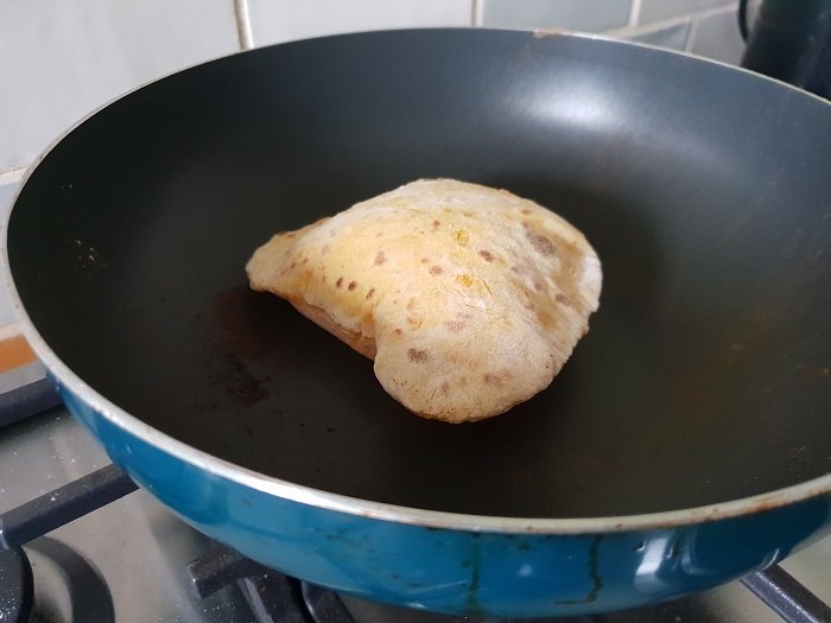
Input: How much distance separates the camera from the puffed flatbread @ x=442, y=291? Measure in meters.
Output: 0.412 meters
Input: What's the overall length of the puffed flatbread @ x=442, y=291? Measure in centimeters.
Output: 12.5 centimeters
